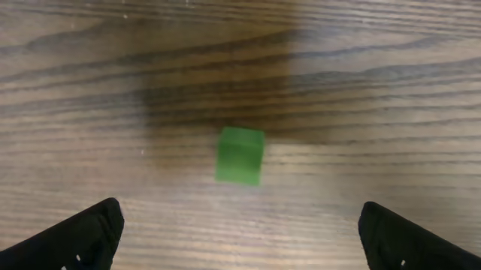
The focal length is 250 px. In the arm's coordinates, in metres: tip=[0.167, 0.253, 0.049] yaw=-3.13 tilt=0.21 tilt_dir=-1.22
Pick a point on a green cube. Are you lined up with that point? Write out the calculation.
Green cube: pixel (240, 156)
Where the gripper would land: (246, 167)
Gap right in the image ~ -0.003 m
Gap up in the image ~ 0.007 m
Image right, in the arm's axes = (cos(yaw), sin(yaw)) = (cos(-3.13), sin(-3.13)) = (-1.000, -0.012)
Image up, in the arm's axes = (-sin(yaw), cos(yaw)) = (0.012, -1.000)
Move = gap right * image right + gap up * image up = -0.003 * (-1.000, -0.012) + 0.007 * (0.012, -1.000) = (0.003, -0.007) m
Target = tip + move = (0.167, 0.253) + (0.003, -0.007) = (0.170, 0.246) m
Length of the move = sqrt(0.003**2 + (-0.007)**2) = 0.008 m
Lined up (within 0.02 m)? 0.008 < 0.02, so yes
